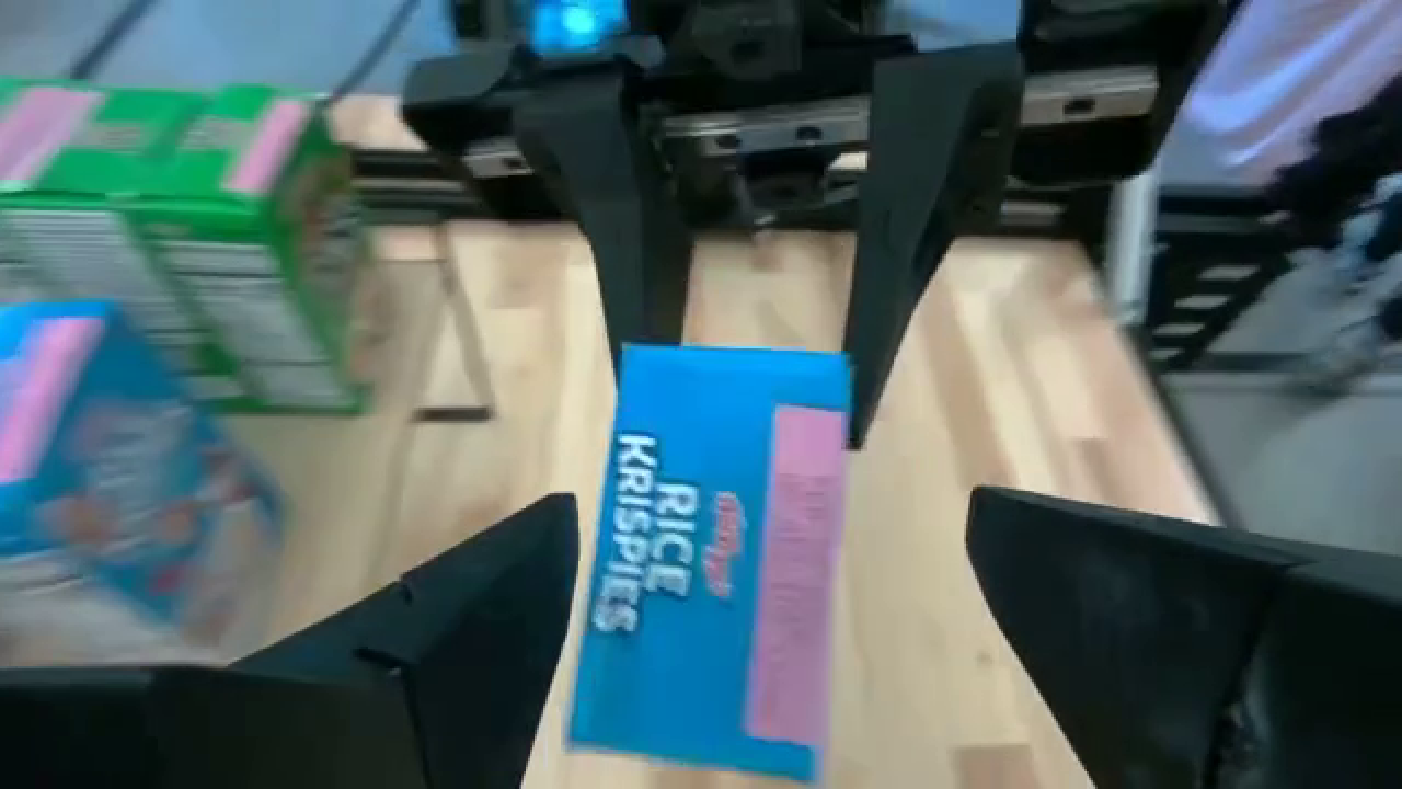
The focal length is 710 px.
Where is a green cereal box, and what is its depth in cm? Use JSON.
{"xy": [246, 215], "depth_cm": 23.9}
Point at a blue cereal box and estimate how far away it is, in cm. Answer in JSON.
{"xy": [708, 627], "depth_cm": 10.4}
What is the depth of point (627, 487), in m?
0.110
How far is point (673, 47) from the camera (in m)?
0.166
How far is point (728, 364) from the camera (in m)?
0.116
